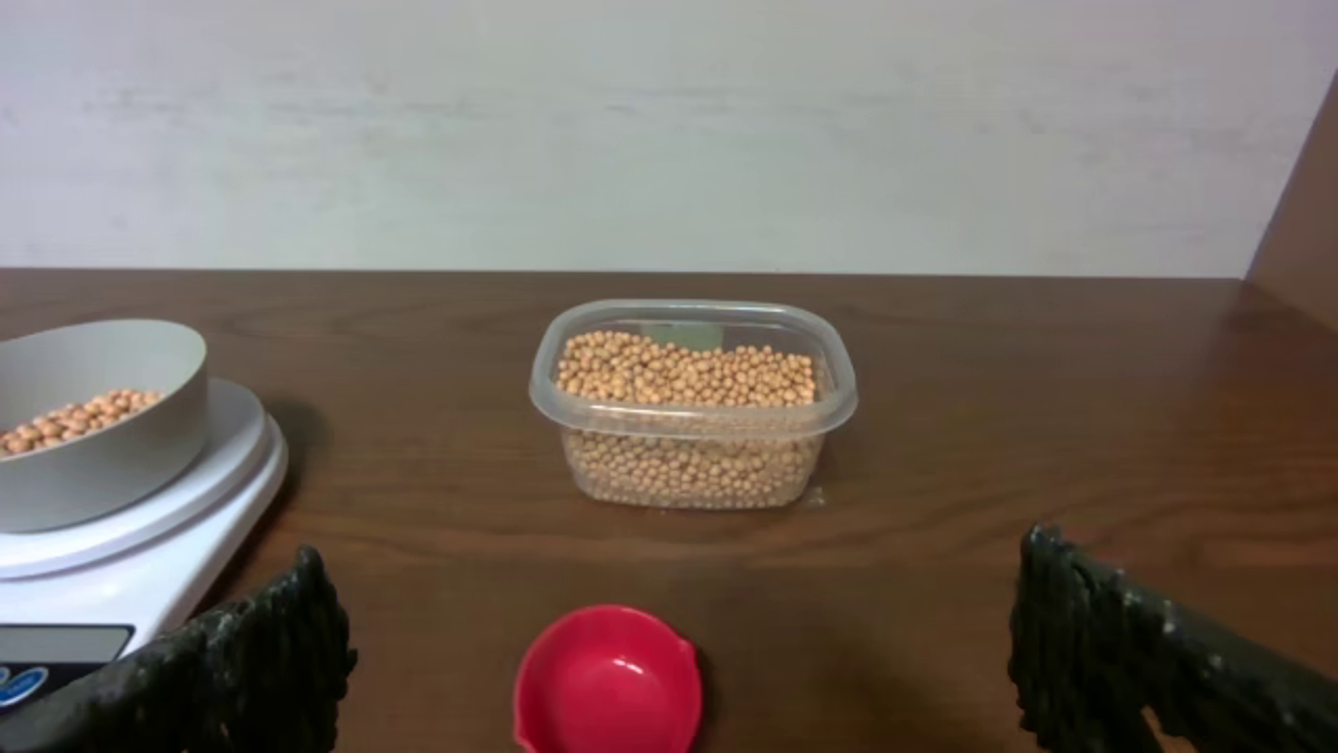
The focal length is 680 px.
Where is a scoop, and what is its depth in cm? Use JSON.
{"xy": [611, 680], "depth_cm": 25.5}
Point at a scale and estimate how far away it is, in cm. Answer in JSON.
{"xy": [105, 578], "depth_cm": 28.2}
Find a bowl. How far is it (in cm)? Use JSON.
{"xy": [76, 480], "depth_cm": 26.8}
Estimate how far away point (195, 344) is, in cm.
33.0
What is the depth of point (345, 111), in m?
0.550
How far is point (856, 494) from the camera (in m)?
0.369
